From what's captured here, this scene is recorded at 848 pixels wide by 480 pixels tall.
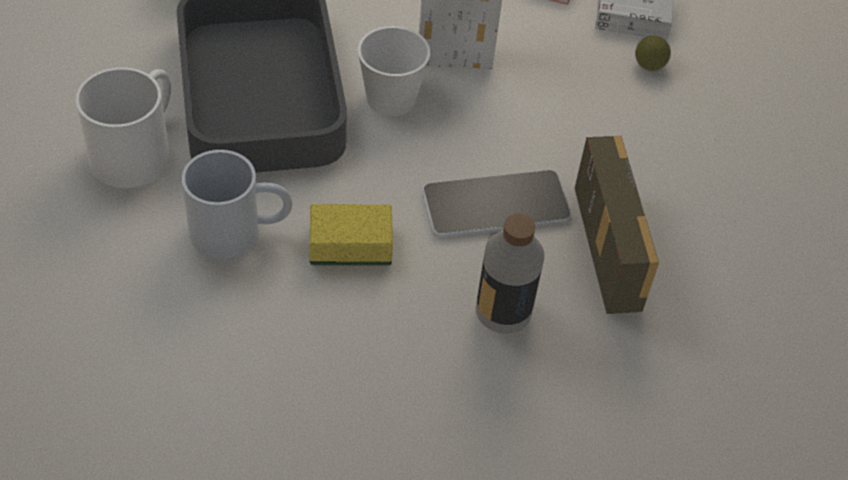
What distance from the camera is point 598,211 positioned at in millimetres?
1319

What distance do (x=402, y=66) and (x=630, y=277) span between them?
0.398 m

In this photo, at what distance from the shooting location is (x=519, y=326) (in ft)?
4.216

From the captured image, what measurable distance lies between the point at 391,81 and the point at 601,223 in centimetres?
28.9

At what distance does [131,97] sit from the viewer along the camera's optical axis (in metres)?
1.387

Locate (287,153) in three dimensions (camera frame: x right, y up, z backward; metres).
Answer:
(-0.149, 0.094, -1.387)

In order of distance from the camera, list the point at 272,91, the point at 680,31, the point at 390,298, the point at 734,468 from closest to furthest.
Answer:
the point at 734,468
the point at 390,298
the point at 272,91
the point at 680,31

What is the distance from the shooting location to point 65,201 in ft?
4.462

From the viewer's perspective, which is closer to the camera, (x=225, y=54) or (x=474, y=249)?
(x=474, y=249)

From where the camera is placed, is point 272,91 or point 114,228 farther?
point 272,91

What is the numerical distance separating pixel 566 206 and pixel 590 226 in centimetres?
4.6

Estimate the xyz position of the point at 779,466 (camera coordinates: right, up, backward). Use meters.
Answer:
(0.339, -0.216, -1.212)

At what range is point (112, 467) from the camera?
3.830 ft

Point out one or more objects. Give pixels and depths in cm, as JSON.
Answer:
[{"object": "bin", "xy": [262, 81], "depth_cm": 148.7}, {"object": "sponge", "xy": [351, 234], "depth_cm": 131.0}]

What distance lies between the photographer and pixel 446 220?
136.6 centimetres

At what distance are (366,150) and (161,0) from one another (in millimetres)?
351

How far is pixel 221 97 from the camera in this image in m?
1.467

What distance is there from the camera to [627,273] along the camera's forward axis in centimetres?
125.8
